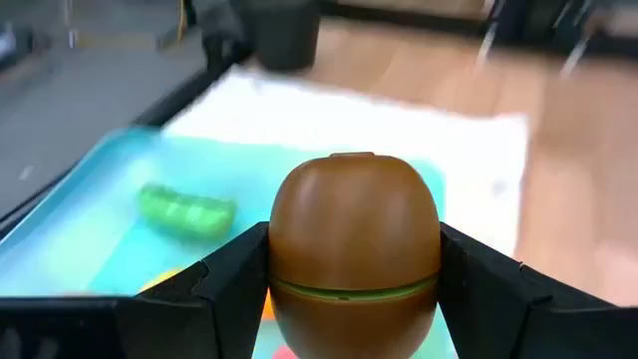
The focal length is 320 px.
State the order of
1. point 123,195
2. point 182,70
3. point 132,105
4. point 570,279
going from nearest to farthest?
1. point 570,279
2. point 123,195
3. point 132,105
4. point 182,70

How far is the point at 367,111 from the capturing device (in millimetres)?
362

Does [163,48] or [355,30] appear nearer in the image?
[355,30]

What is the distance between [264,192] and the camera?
0.908 feet

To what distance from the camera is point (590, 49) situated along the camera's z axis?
41.0 centimetres

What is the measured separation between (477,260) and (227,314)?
0.058 m

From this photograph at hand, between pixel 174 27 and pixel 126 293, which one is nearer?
pixel 126 293

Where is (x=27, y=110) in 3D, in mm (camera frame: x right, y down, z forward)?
(-1815, -449, 1967)

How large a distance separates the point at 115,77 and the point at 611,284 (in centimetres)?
264.6

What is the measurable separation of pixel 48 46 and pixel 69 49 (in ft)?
0.760

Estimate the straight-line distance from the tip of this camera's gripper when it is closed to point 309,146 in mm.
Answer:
228

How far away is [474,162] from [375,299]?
261 millimetres

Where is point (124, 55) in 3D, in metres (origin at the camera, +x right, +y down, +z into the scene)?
(-1.477, -0.952, 2.383)

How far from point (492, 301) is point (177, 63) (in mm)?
2534

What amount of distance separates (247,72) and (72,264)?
0.997 feet

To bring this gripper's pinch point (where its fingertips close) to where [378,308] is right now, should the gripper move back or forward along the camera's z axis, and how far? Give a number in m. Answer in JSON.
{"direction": "back", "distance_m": 0.032}

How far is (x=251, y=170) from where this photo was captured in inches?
10.32

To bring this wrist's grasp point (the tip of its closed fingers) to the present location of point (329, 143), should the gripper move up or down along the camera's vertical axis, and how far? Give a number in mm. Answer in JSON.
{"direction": "up", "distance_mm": 60}

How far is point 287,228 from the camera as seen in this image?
0.083 m

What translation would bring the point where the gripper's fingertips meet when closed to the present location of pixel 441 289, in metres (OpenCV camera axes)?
(0.025, 0.013, -0.014)

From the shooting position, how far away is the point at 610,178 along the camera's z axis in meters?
0.284

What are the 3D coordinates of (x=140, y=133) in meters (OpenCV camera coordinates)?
(-0.143, -0.039, 0.253)

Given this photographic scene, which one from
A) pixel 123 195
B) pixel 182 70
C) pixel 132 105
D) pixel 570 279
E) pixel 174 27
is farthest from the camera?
pixel 174 27

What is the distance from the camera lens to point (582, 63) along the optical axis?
0.410 m

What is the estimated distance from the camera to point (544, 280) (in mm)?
66

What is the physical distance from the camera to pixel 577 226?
0.253m

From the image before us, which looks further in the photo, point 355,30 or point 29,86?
point 29,86
